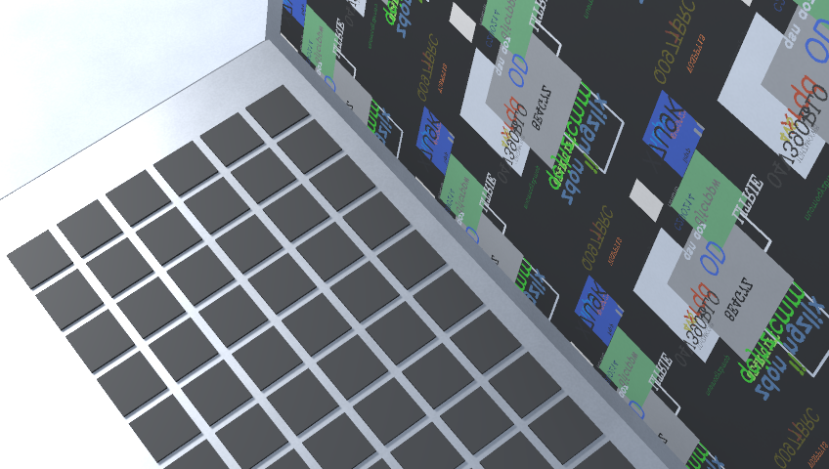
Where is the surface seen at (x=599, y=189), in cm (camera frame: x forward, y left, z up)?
(39.1, -5.1, 1.2)

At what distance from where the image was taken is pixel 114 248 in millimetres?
467

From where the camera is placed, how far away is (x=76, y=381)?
1.456ft

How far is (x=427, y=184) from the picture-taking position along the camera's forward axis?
46.5cm

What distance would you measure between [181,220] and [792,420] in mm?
210

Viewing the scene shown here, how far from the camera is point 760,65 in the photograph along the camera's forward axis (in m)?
0.32

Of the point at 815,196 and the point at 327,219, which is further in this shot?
the point at 327,219

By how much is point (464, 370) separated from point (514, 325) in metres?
0.02

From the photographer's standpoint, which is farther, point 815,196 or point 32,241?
point 32,241

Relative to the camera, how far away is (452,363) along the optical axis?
44.2 cm

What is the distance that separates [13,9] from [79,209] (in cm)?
10.6

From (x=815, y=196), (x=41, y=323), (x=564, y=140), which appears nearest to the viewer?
(x=815, y=196)

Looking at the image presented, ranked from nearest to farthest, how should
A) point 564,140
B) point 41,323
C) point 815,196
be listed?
point 815,196, point 564,140, point 41,323

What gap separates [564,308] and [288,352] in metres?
0.09

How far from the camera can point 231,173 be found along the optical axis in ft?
1.58

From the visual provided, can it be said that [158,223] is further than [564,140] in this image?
Yes

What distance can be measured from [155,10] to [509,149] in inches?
7.15

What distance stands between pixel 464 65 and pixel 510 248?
60mm

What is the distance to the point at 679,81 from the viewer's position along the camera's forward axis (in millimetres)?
346

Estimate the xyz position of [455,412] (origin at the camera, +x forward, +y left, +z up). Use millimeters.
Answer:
(434, -12, -54)

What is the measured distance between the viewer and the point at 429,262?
461 mm

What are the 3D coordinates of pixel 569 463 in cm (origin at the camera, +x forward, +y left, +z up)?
(42.6, -4.6, -6.8)

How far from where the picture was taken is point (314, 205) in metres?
0.47
